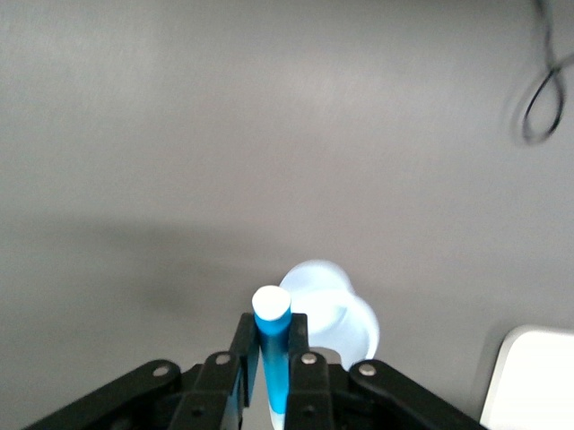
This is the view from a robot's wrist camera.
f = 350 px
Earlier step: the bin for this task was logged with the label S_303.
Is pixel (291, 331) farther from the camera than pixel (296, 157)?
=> Nope
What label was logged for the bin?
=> S_303
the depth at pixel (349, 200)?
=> Maybe 37.4 centimetres.
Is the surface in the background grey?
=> Yes, it is grey.
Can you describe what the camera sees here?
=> A black gripper is holding an upright blue object with a white end above a plain grey surface. A translucent whitish object sits just behind it. A dark cable is looped in the upper right, and part of a white object with a rounded corner shows at the lower right.
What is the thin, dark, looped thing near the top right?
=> It looks like a cable or cord.
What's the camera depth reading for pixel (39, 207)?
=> I'd estimate 35.6 centimetres.
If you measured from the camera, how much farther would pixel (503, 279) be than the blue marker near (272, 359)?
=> 24.7 centimetres.
